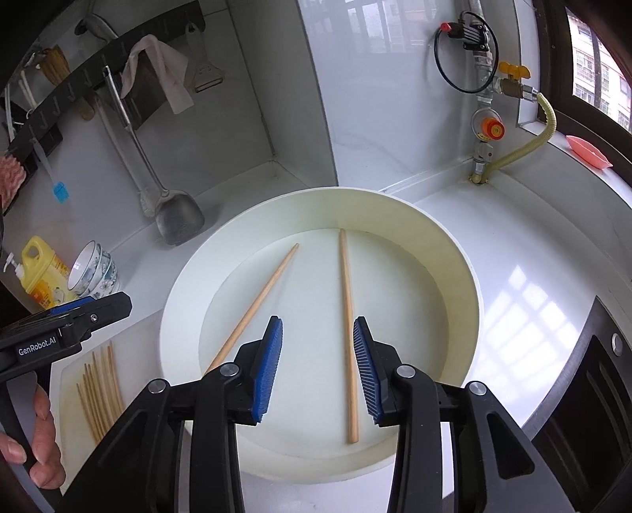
What depth would a depth sensor at the camera report for the point at (445, 206)? Measure in centimetres.
34 centimetres
For the log: distance between the point at (256, 250) and the point at (430, 263)? Measure in centimetres.
22 centimetres
Given 70 centimetres, is the point at (218, 162) nearer the camera than that?
yes
distance from the point at (218, 162) to the point at (268, 172)? Measure in centimetres.
11 centimetres
Does the point at (404, 75) appear deeper in the image than the point at (268, 172)?
no
In three-dimensional space, how far apart are the point at (404, 75) and the point at (350, 453)? Measure in centimetres.
40 centimetres
Could you estimate how far the point at (430, 263) is from the camera? Measure in centimetres.
24 centimetres
At what distance from the camera does the point at (350, 453) appear? Measure in centimetres.
15 centimetres
